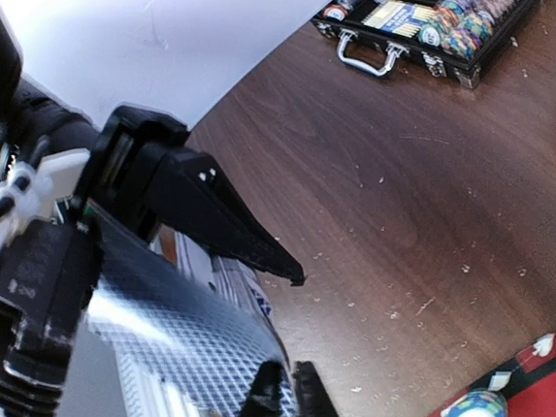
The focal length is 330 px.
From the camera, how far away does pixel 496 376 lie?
0.179m

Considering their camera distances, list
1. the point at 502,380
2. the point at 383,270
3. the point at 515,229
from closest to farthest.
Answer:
the point at 502,380 → the point at 515,229 → the point at 383,270

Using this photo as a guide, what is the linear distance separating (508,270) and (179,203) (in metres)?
0.238

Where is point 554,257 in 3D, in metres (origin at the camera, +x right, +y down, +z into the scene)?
(0.211, 0.040, 0.189)

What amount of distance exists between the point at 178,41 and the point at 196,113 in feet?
0.500

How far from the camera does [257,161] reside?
433 millimetres

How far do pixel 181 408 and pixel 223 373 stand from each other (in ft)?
0.992

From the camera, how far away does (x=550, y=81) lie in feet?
0.778

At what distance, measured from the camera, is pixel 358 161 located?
0.339 m

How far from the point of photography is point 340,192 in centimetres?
33.5

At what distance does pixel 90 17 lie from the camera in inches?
17.22

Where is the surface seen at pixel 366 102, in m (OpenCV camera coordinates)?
(0.105, -0.126, 0.368)

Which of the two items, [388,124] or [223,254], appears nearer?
[223,254]

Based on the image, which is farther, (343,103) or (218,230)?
(343,103)

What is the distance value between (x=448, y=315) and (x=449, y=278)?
0.099 feet

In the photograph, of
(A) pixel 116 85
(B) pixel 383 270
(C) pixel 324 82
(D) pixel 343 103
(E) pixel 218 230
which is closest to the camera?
(E) pixel 218 230

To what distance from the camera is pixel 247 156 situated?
0.449 metres

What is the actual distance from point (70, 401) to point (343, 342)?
526 millimetres

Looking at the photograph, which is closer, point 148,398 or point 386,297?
point 386,297

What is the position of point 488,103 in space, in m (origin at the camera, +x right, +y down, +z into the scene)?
(0.212, -0.105, 0.274)

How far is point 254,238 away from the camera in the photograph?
135 mm

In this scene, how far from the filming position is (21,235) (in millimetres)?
65

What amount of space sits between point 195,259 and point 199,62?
0.541 m
